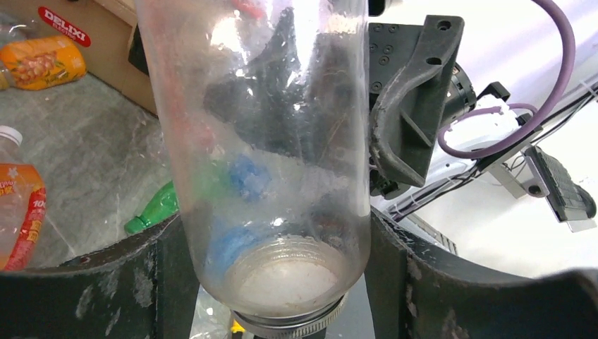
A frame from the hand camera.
[INFO] depth at the point at column 221, row 123: 8.1 cm
[INFO] depth at the point at column 211, row 234: 9.3 cm
[INFO] depth at the point at column 148, row 215: 40.4 cm
